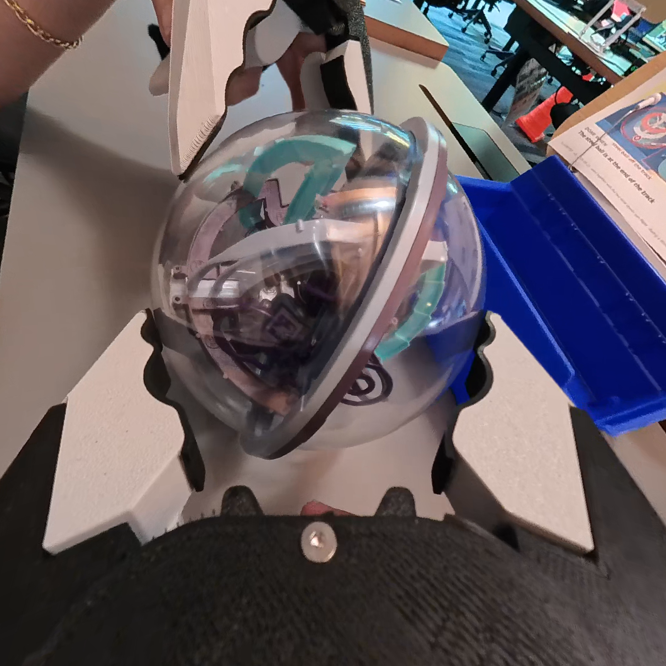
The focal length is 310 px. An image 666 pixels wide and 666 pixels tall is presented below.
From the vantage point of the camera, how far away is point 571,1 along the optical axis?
3.117m

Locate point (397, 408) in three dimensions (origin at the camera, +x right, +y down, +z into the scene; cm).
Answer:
(2.3, 2.6, 11.1)

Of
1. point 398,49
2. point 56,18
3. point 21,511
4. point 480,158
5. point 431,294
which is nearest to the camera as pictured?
point 21,511

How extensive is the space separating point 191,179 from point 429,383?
0.117 metres

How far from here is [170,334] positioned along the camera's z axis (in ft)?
0.359

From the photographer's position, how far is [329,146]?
10.8 cm

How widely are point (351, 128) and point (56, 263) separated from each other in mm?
218

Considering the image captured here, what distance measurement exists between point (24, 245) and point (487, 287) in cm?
32.3

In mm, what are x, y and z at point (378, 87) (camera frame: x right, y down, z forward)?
(80, -431, 538)

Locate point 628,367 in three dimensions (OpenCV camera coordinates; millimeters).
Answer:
(291, 34, 323)

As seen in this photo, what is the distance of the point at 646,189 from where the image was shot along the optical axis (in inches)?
12.85

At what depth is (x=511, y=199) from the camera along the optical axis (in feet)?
1.343

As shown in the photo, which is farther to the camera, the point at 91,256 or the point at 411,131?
the point at 91,256

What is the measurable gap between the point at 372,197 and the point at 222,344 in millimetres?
68

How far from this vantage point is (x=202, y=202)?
4.33 inches

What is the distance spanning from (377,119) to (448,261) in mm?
63

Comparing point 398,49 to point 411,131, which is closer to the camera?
point 411,131

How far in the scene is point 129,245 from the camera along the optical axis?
0.229 meters

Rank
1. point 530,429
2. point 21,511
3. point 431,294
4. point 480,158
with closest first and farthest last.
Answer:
point 21,511 → point 530,429 → point 431,294 → point 480,158

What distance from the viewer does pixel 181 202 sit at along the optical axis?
0.115 m

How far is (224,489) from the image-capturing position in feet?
0.595

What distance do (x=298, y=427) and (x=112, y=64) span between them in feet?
1.466

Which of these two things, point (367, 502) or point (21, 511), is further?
point (367, 502)
